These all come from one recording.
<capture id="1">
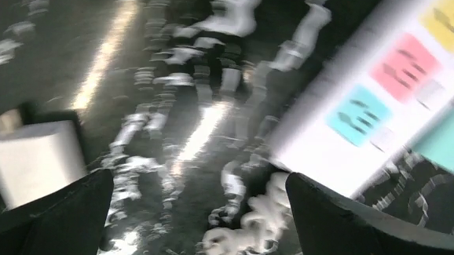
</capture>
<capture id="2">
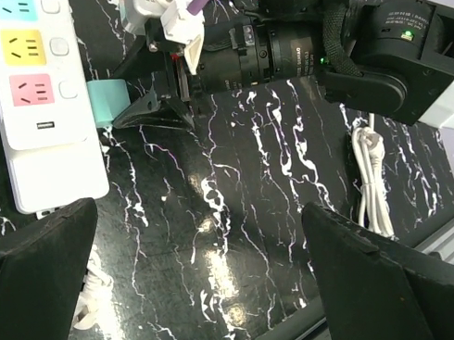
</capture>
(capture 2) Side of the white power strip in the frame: left.
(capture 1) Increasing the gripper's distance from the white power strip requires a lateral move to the left.
